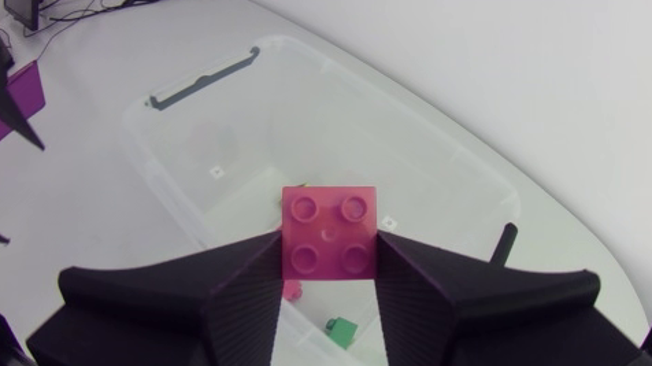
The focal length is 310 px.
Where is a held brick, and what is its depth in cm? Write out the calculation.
Pixel: (329, 220)
Opposite edges: (282, 233), (375, 233)
Size in the image = 375 - 282 = 93 px
Physical size ≈ 2.9 cm
Distance from the camera = focal length * physical size / size in the image = 310 * 2.9 / 93 = 9.7 cm
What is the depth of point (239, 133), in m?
0.331
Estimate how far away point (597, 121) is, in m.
0.363
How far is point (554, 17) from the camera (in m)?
0.339
